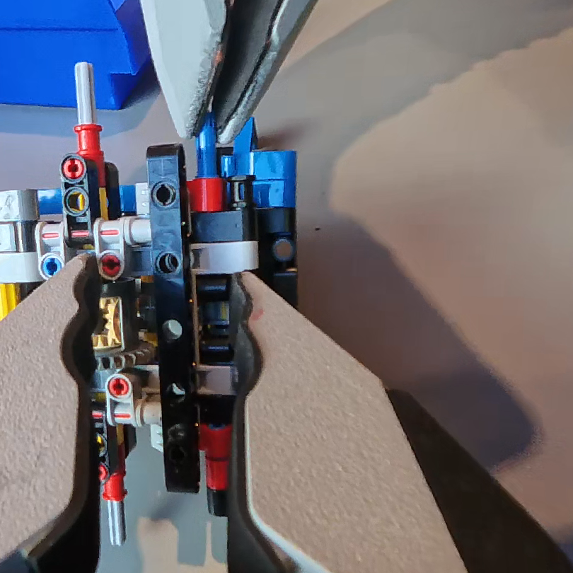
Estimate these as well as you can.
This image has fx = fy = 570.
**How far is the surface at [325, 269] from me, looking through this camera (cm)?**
24.5

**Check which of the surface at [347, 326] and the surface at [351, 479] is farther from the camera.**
surface at [347, 326]

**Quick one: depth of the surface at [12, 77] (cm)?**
32.3

